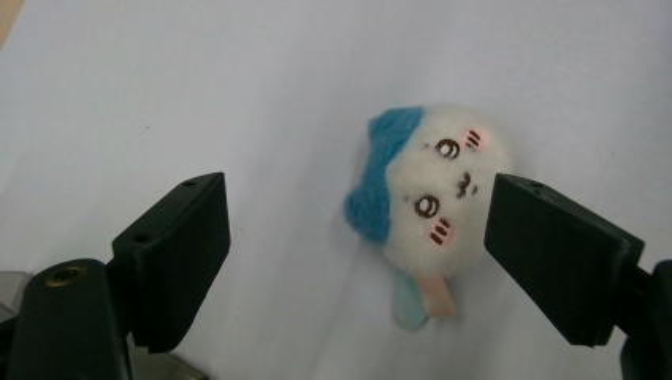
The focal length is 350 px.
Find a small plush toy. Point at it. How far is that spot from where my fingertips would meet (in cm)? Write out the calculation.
Where the fingertips would meet: at (366, 196), depth ≈ 11.2 cm
Small plush toy: at (416, 205), depth ≈ 11.4 cm
Forward = object depth − fingertip depth = 11.4 − 11.2 = 0.2 cm
Right of the fingertips ≈ 1.7 cm
Down from the fingertips ≈ 0.3 cm
Total distance = √(forward² + right² + down²) = √(0.2² + 1.7² + 0.3²) = 1.7 cm
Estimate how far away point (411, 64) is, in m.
0.16
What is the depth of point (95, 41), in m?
0.22
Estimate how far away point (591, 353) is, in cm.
12.1
